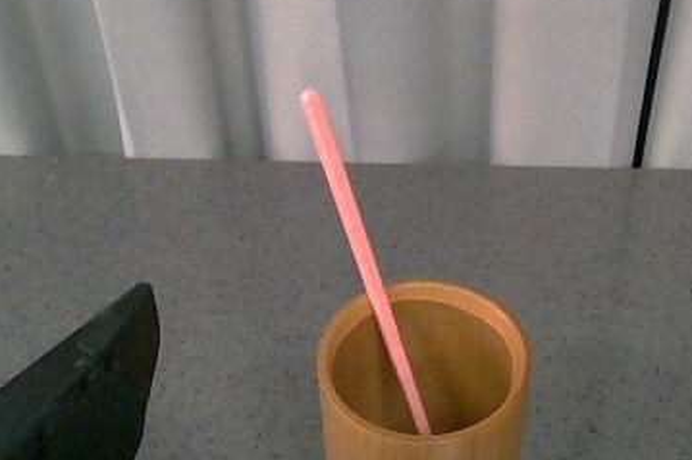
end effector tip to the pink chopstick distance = 20.3 centimetres
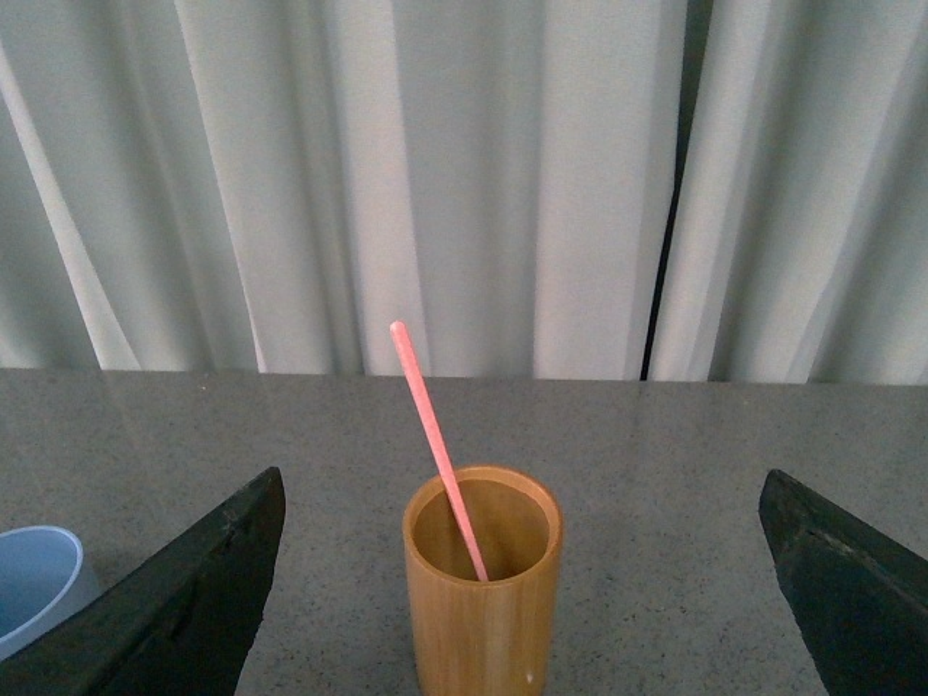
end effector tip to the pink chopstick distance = 20.4 centimetres
